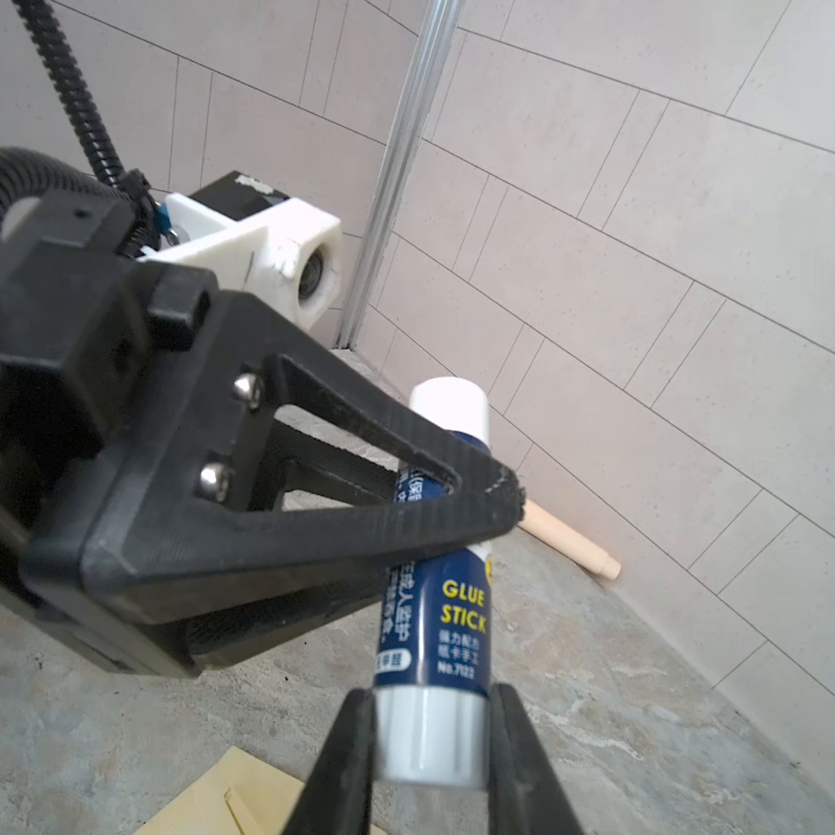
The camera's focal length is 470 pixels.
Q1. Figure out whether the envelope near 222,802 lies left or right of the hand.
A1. left

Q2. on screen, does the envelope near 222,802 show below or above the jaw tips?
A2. below

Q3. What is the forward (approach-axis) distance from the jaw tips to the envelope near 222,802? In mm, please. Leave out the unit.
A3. 100

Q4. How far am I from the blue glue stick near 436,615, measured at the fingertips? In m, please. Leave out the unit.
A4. 0.019

